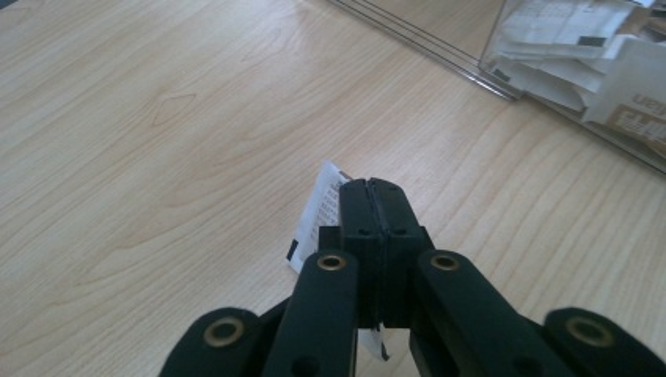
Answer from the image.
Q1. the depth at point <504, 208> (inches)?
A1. Its depth is about 6.5 inches.

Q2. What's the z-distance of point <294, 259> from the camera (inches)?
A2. Somewhere near 6.1 inches.

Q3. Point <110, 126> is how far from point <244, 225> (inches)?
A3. 4.3 inches

